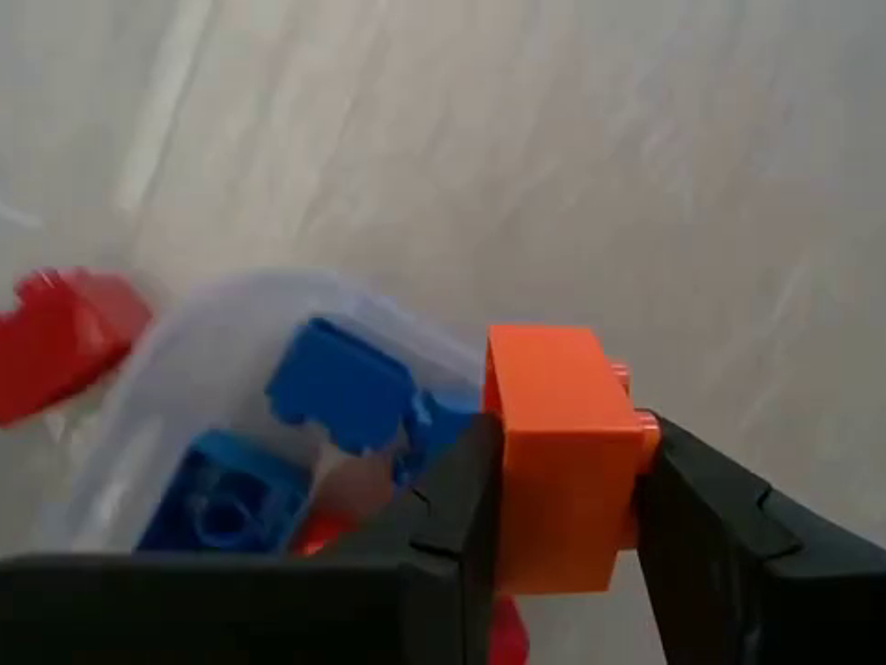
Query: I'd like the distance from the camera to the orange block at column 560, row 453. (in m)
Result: ~0.078 m.
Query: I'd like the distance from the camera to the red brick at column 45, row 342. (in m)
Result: ~0.130 m.
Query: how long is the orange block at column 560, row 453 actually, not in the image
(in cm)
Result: ~4.2 cm.
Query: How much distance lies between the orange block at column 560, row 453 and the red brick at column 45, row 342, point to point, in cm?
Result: ~12.0 cm.
